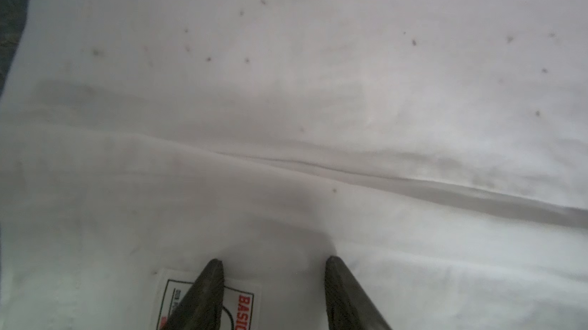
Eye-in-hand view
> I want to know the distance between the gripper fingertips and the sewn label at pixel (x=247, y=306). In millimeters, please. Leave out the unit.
16
